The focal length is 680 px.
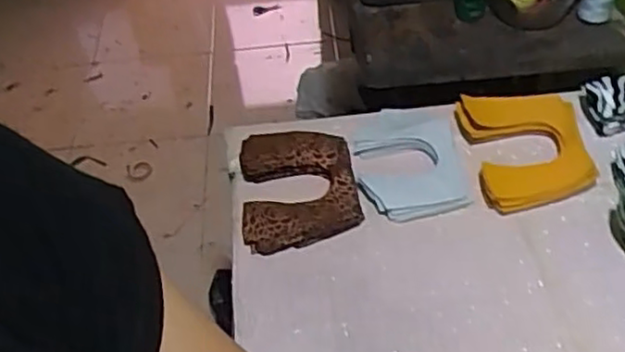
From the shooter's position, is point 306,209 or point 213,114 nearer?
point 306,209

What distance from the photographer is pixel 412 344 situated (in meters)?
0.67

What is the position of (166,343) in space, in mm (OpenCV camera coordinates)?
(-59, 68, 275)

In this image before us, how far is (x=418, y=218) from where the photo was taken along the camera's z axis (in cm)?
77.5

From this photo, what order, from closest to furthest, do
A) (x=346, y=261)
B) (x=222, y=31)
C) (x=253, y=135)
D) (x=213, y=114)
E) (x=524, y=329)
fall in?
(x=524, y=329) < (x=346, y=261) < (x=253, y=135) < (x=213, y=114) < (x=222, y=31)

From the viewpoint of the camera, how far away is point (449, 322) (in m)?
0.68

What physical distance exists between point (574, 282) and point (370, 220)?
8.77 inches

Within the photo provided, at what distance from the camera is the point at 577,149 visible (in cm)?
80.6

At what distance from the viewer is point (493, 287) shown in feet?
2.33

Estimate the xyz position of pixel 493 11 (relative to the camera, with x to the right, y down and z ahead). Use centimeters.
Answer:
(27.2, -24.6, 103.3)

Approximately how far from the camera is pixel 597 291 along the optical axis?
2.302 ft

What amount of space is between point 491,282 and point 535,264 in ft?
0.19

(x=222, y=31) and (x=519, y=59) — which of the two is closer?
(x=519, y=59)

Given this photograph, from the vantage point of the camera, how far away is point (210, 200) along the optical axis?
6.448ft

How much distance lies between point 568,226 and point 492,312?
0.490ft

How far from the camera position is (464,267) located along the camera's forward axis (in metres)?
0.73

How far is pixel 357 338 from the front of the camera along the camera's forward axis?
0.68 m

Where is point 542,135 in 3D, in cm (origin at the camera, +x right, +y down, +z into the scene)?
(27.7, -4.9, 83.4)

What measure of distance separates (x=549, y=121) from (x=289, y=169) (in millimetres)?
319

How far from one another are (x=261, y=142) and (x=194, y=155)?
49.52 inches

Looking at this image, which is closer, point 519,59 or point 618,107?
point 618,107

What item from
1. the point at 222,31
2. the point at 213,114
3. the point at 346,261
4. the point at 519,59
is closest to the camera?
the point at 346,261

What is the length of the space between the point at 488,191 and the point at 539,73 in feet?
0.93
